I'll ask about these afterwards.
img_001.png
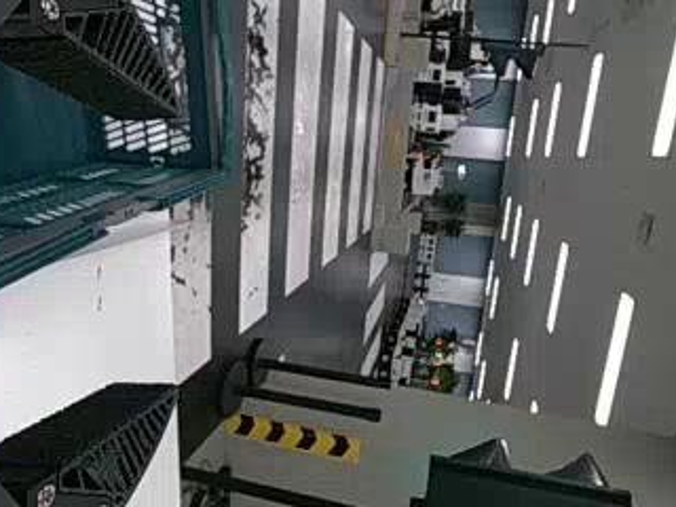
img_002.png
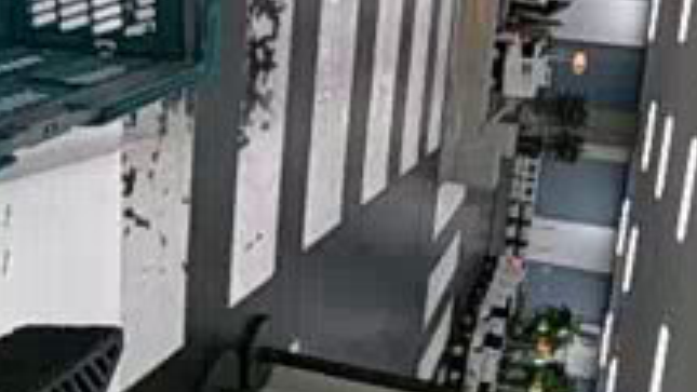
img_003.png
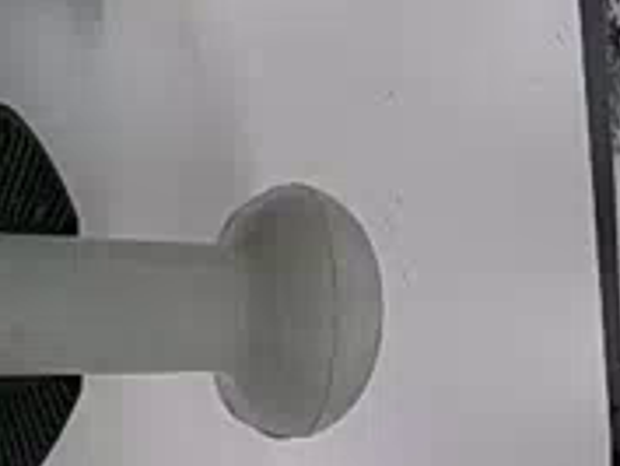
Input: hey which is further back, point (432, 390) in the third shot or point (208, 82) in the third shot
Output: Probably point (432, 390) in the third shot.
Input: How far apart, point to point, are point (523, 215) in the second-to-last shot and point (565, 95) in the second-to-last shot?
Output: About 8.5 ft, straight-line.
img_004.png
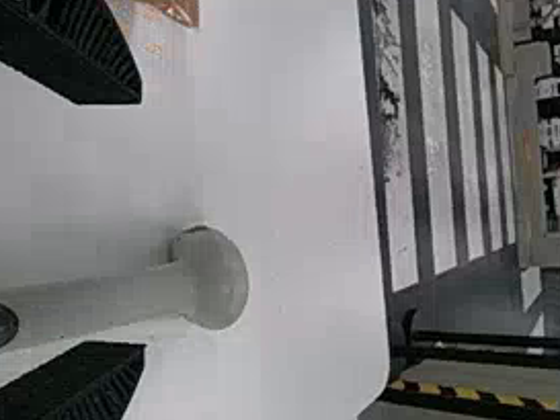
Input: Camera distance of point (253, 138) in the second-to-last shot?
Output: Approximately 1.0 ft.
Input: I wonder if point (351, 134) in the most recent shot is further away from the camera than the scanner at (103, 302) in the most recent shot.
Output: yep
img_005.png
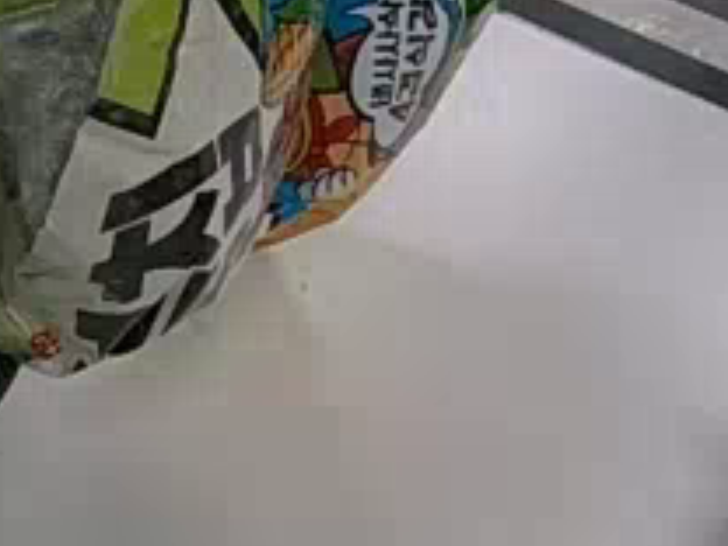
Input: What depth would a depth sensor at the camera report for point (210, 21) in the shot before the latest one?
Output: Estimated at 1.3 ft.
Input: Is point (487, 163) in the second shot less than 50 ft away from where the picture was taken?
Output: yep
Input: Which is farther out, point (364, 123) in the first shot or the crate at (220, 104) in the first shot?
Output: It's point (364, 123) in the first shot.
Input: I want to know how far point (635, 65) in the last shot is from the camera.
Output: Somewhere near 9.1 ft.
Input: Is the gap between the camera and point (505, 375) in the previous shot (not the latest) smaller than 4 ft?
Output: nope
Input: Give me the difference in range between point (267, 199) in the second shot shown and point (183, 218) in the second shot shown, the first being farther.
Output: My estimate is 2.0 ft.
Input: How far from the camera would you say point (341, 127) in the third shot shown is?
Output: I'd say 1.2 ft.
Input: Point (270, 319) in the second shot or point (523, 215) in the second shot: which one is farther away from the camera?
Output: I'd go with point (523, 215) in the second shot.
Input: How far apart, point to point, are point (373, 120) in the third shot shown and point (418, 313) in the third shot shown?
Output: About 0.3 ft, straight-line.
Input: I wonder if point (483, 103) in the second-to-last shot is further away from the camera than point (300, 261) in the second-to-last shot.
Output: yep
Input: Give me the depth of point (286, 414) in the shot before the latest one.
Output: About 1.4 ft from the camera.
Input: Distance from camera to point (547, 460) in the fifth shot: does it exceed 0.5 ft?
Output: yep
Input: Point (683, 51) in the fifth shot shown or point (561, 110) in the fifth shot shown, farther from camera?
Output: Farther: point (683, 51) in the fifth shot shown
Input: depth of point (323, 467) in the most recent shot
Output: Roughly 0.9 ft.
